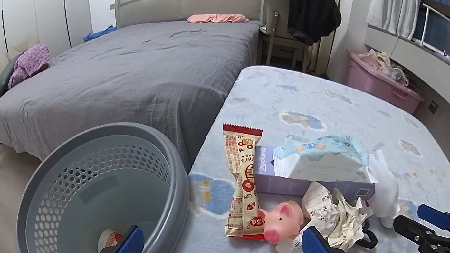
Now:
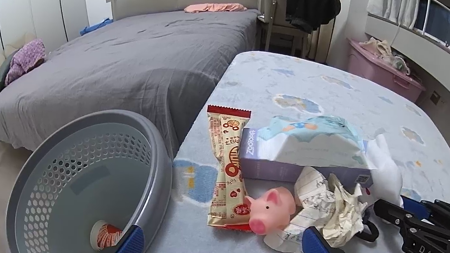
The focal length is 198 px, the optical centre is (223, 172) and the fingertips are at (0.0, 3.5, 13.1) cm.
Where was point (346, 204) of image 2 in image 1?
[348, 216]
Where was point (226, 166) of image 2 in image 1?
[243, 182]
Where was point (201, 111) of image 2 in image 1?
[213, 127]
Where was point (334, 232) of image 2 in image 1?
[338, 240]
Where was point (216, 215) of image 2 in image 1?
[233, 226]
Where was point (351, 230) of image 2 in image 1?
[353, 238]
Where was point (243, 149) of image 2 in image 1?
[256, 165]
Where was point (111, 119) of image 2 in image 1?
[124, 131]
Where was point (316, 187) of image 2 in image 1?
[322, 201]
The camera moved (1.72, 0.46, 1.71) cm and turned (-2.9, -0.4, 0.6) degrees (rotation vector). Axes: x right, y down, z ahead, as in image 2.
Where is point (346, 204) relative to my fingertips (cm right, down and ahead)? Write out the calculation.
Same point in image 1: (348, 216)
Lens distortion: too large to triangulate
Depth by eye ≈ 13.7 cm
Right of the camera ≈ 9.9 cm
Down from the camera ≈ 2.7 cm
From the fingertips = (right, down, depth) - fingertips = (9.9, 2.7, 13.7) - (0.0, 3.5, 13.1) = (9.9, -0.8, 0.6) cm
Between the fingers? no
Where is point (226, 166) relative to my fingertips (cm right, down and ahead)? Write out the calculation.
Same point in image 1: (243, 182)
Lens distortion: small
With the camera's turn undone = (243, 182) rotated by (2.9, 0.4, -0.6) degrees = (244, 172)
Parallax in x = 244 - 226 = 18 px
Pixels from centre = 244 - 223 = 21 px
Depth = (focal length × move right - pixels from centre × move ahead) / parallax = (198 × 1.72 - 21 × 1.71) / 18 = (340.56 - 35.91) / 18 = 304.65 / 18 = 16.9 cm
Right of the camera = (x - centre x) × depth / focal length = (226 - 223) × 16.9 / 198 = 0.3 cm
Down from the camera = (y - centre y) × depth / focal length = (166 - 172) × 16.9 / 198 = -0.5 cm
From the fingertips = (right, down, depth) - fingertips = (0.3, -0.5, 16.9) - (0.0, 3.5, 13.1) = (0.3, -4.0, 3.8) cm
Between the fingers? no
